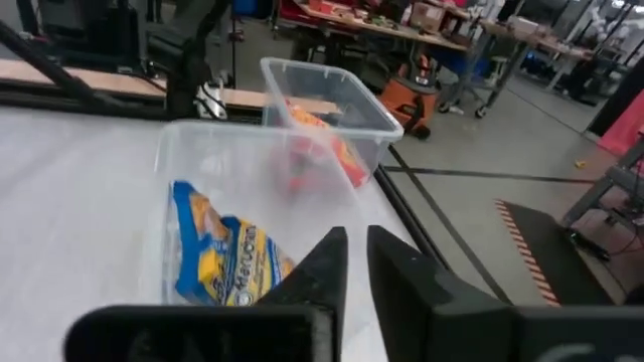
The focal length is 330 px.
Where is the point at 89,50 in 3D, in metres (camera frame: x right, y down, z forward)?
(-1.699, -0.948, 2.326)

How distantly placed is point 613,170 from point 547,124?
8.779ft

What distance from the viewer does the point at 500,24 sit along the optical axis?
10.252ft

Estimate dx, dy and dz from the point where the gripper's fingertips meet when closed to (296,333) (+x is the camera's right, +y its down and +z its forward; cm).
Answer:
(-1.4, -0.2, -7.4)

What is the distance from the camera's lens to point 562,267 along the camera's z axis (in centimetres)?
195.4

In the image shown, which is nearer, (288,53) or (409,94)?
(409,94)

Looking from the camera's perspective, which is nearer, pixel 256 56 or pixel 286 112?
pixel 286 112

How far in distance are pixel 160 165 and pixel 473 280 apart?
175.1 cm

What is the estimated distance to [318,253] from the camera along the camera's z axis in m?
0.08

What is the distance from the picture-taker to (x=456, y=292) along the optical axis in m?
0.06

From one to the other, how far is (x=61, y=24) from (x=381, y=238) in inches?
116.51

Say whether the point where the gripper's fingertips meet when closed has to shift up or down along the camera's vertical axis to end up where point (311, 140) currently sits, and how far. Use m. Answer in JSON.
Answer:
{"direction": "up", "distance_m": 0.070}

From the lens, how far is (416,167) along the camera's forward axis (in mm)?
2466

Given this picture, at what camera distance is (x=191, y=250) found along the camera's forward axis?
0.920 feet

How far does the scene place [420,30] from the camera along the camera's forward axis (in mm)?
3272

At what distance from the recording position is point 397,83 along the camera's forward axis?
2682mm

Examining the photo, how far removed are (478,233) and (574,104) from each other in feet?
16.04

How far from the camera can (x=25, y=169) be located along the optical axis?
0.43 metres

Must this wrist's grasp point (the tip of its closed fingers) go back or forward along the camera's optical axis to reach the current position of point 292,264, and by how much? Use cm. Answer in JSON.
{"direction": "forward", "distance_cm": 28.6}

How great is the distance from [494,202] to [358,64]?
5.628 ft

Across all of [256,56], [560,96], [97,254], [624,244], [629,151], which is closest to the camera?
[97,254]

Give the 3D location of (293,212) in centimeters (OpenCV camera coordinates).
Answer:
(-4.7, 4.8, 50.7)

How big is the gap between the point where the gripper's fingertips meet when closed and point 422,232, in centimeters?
44.8

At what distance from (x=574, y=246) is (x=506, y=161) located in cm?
103.5

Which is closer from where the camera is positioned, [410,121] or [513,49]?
[410,121]

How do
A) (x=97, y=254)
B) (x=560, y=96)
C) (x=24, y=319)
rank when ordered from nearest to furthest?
(x=24, y=319)
(x=97, y=254)
(x=560, y=96)

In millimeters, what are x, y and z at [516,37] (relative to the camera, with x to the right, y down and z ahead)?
(1916, -1432, 3200)
